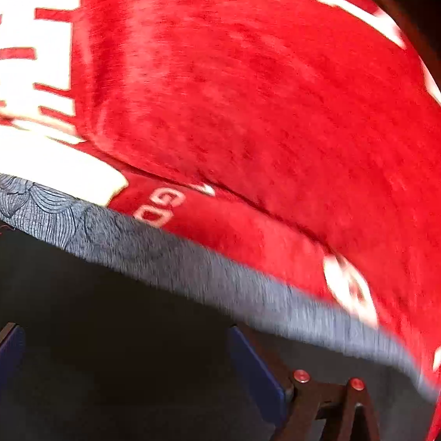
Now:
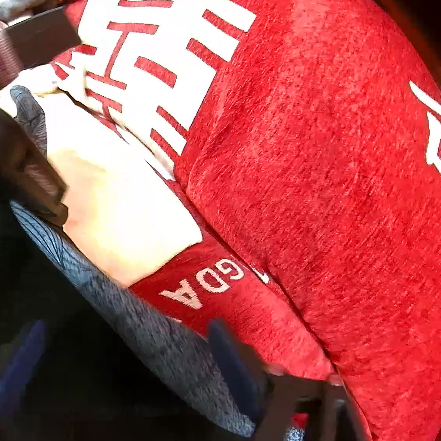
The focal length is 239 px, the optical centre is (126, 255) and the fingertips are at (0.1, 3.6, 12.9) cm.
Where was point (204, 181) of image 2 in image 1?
[105, 127]
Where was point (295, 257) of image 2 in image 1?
[224, 154]
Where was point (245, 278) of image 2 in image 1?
[188, 199]
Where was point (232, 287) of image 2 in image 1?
[177, 213]
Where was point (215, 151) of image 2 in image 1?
[103, 94]
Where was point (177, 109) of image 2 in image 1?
[50, 77]
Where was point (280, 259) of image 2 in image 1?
[212, 163]
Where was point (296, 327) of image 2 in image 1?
[263, 223]
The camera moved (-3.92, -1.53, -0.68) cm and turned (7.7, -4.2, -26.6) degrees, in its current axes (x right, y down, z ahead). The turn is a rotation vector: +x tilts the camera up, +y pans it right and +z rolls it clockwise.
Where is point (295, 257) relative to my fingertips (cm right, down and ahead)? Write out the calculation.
Match in image 1: (224, 154)
Lens distortion: too large to triangulate
Depth ≈ 19.2 cm
Right of the camera ≈ 16.5 cm
Down from the camera ≈ 0.1 cm
Offset = (right, down, depth) - fingertips = (16.5, 0.1, 19.2) - (0.1, 3.6, 12.9) = (16.4, -3.5, 6.3) cm
Between the fingers? no
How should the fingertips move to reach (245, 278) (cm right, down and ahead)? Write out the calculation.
Match in image 1: (188, 199)
Lens distortion: too large to triangulate
Depth ≈ 23.3 cm
Right of the camera ≈ 12.8 cm
Down from the camera ≈ 2.5 cm
Offset = (right, down, depth) - fingertips = (12.8, 2.5, 23.3) - (0.1, 3.6, 12.9) = (12.7, -1.1, 10.4) cm
Between the fingers? no
